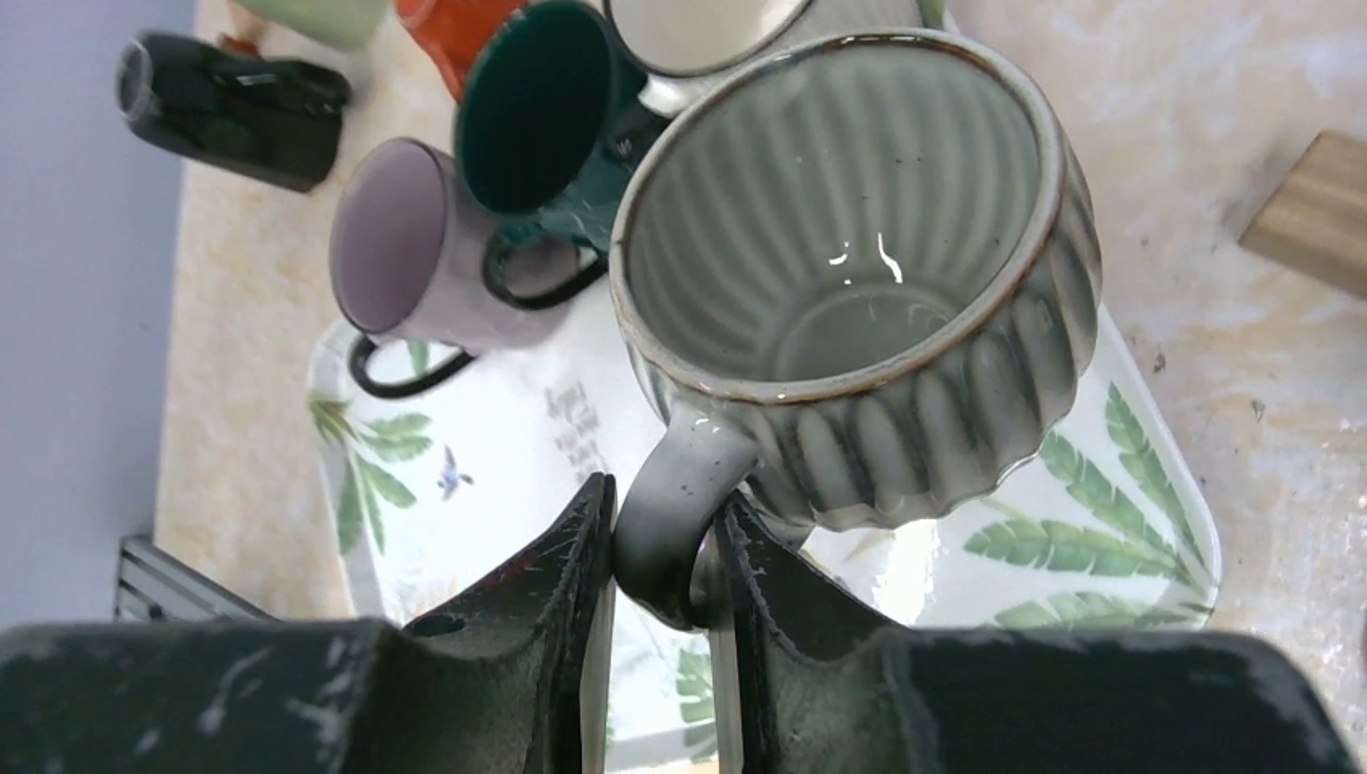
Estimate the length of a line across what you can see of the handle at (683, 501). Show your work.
Real size ≈ 3.7 cm
Edge pixels: (650, 610), (710, 416)
Size in pixels = √((710 − 650)² + (610 − 416)²) = 203 px
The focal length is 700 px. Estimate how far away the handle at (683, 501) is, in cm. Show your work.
Depth = focal length × real size / size in pixels = 700 × 3.7 / 203 = 12.8 cm
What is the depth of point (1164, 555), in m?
0.227
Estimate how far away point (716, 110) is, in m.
0.165
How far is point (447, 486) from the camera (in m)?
0.416
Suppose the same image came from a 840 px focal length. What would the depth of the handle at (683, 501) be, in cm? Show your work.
Depth = focal length × real size / size in pixels = 840 × 3.7 / 203 = 15.3 cm
